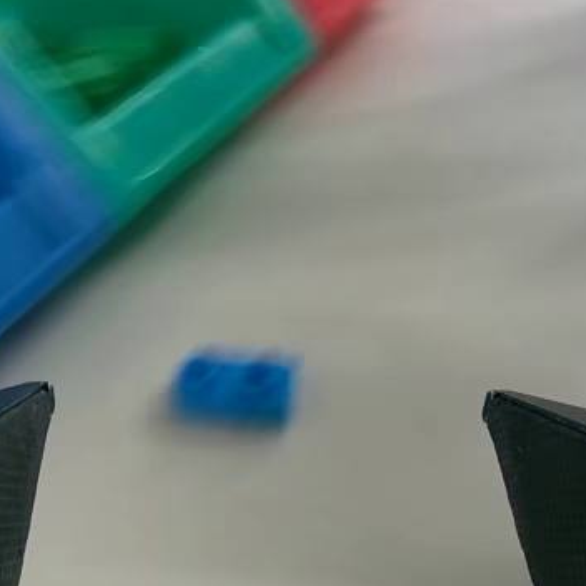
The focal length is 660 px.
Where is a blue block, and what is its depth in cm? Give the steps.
Pixel: (237, 383)
Endpoints: (172, 382), (294, 393)
Apparent size = √((294 - 172)² + (393 - 382)²) = 122 px
True size ≈ 3.4 cm
Distance = focal length · true size / apparent size = 660 · 3.4 / 122 = 18.4 cm
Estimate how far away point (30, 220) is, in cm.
19.0
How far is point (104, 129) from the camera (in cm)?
20.8
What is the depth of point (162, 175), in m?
0.220
